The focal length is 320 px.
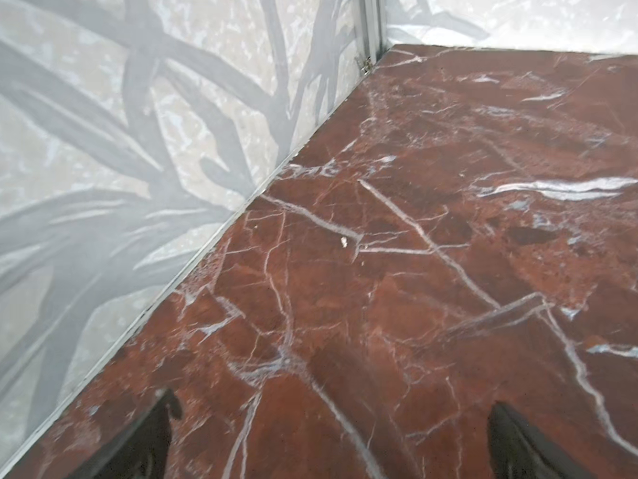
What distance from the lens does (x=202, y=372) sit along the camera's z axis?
200 mm

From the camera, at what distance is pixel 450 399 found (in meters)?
0.16

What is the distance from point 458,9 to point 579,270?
1.104 feet

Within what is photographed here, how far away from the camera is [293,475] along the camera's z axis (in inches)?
6.16

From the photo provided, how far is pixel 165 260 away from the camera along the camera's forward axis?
11.94 inches

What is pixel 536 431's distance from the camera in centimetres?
7.9

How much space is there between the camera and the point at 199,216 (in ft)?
1.05

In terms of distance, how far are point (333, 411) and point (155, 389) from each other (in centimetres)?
11.1

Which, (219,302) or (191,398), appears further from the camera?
(219,302)

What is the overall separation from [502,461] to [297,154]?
10.76 inches

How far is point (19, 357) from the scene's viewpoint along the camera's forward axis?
236 mm

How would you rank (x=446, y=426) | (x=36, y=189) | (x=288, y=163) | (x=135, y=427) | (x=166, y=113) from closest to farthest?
(x=135, y=427), (x=446, y=426), (x=36, y=189), (x=166, y=113), (x=288, y=163)

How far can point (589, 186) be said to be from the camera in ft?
0.71

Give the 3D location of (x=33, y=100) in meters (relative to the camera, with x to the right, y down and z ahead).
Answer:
(-0.176, -0.080, 0.204)

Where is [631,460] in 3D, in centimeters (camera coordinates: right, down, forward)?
(13.0, 8.6, 13.0)

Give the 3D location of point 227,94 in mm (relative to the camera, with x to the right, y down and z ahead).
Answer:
(-86, -128, 308)

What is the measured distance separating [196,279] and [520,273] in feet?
0.73

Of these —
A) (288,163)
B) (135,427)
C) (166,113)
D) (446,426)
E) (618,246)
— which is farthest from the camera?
(288,163)

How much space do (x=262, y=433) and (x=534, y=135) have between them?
0.28m

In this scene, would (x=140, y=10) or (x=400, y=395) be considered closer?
(x=400, y=395)

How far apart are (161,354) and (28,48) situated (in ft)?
0.62

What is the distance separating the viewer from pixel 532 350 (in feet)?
0.54

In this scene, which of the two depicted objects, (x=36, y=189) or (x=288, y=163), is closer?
(x=36, y=189)
